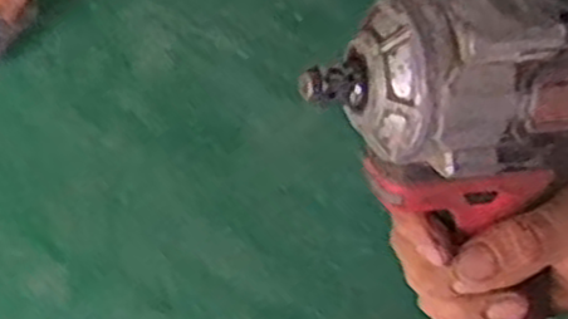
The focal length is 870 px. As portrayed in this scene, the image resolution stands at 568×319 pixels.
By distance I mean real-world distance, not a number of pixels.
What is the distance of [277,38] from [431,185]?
1.550 m

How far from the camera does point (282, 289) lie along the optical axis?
5.440 feet

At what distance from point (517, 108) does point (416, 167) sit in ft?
0.141

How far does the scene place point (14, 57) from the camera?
6.042ft

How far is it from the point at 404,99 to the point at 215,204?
1464mm

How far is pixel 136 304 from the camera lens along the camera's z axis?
1.574 m

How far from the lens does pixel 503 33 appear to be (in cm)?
33.2

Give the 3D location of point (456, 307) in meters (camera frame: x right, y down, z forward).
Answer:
(0.075, 0.066, 0.404)

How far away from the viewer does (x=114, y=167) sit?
67.33 inches

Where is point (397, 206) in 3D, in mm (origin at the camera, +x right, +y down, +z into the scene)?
(46, 20, 375)

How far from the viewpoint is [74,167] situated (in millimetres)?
1704

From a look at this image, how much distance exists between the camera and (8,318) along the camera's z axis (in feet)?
5.020

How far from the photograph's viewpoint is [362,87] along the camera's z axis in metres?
0.347

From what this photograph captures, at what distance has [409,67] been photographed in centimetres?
33.3

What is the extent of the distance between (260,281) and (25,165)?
522mm

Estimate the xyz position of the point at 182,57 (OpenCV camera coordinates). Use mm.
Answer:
(-220, -222, 1906)

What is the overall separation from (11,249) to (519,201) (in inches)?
54.32
